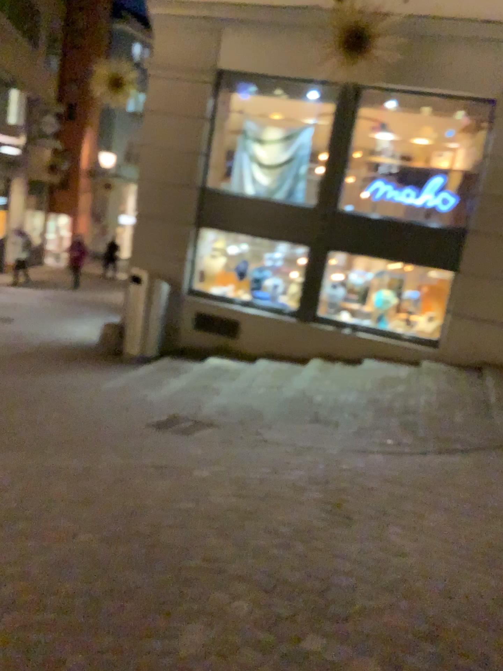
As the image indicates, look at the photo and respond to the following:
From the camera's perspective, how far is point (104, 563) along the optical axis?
2.39m

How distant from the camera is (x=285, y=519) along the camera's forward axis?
2.95 meters

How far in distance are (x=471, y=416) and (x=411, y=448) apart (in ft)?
3.62

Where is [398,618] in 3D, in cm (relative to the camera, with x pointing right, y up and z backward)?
(56, -111, -216)

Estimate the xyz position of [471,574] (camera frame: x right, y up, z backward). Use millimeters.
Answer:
(986, -1097, -2533)

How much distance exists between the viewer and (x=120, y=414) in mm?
4637

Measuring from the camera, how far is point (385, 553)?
265 cm

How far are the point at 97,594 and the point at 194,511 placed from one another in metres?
0.84

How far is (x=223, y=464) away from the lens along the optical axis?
371 cm

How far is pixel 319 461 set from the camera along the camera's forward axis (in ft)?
12.7

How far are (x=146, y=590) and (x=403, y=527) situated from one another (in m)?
1.39

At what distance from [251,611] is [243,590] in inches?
5.3

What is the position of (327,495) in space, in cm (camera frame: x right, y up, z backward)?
(45, -97, -329)

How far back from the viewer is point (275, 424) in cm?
466

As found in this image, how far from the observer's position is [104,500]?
3.00 m

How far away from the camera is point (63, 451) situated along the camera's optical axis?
3693 mm
